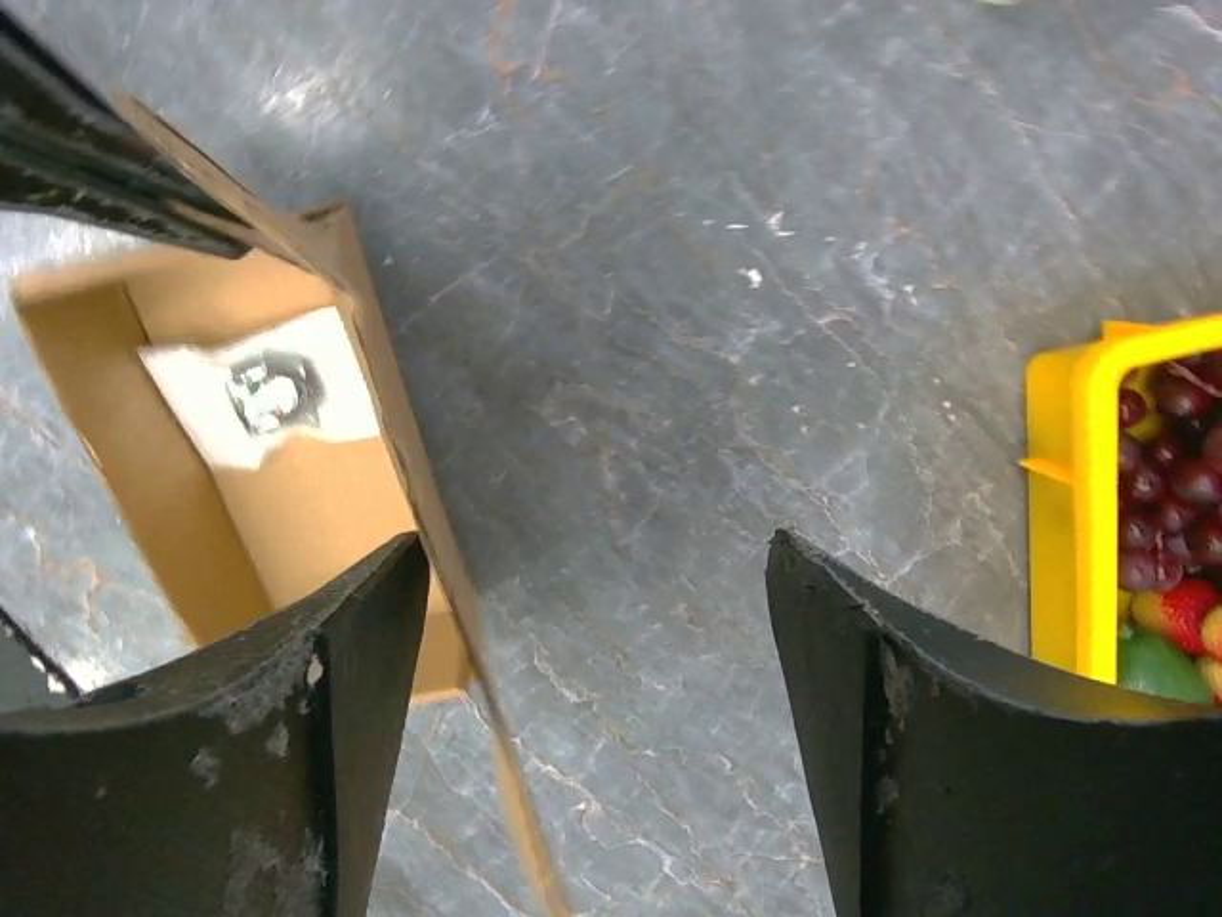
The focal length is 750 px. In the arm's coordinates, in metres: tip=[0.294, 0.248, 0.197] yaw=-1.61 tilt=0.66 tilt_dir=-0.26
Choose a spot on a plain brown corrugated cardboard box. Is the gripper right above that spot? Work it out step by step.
Plain brown corrugated cardboard box: pixel (235, 543)
Spot straight below the gripper: (528, 402)
Offset right in the picture ≈ -0.124 m
Offset up in the picture ≈ -0.053 m
Picture right, in the arm's axes = (cos(yaw), sin(yaw)) = (cos(-1.61), sin(-1.61)) = (-0.039, -0.999)
Picture up, in the arm's axes = (-sin(yaw), cos(yaw)) = (0.999, -0.039)
Move = offset right × picture right + offset up × picture up = -0.124 × (-0.039, -0.999) + (-0.053) × (0.999, -0.039) = (-0.048, 0.126) m
New position = tip + move = (0.294, 0.248) + (-0.048, 0.126) = (0.246, 0.374) m
Distance to move = √((-0.048)² + 0.126²) = 0.135 m
Lined up (within 0.02 m)? 0.135 ≥ 0.02, so no
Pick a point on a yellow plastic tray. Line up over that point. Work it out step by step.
Yellow plastic tray: pixel (1075, 381)
Spot straight below the gripper: (528, 402)
Offset right in the picture ≈ 0.224 m
Offset up in the picture ≈ 0.010 m
Picture right, in the arm's axes = (cos(yaw), sin(yaw)) = (cos(-1.61), sin(-1.61)) = (-0.039, -0.999)
Picture up, in the arm's axes = (-sin(yaw), cos(yaw)) = (0.999, -0.039)
Move = offset right × picture right + offset up × picture up = 0.224 × (-0.039, -0.999) + 0.010 × (0.999, -0.039) = (0.001, -0.224) m
New position = tip + move = (0.294, 0.248) + (0.001, -0.224) = (0.295, 0.024) m
Distance to move = √(0.001² + (-0.224)²) = 0.224 m
Lined up already (within 0.02 m)? 0.224 ≥ 0.02, so no
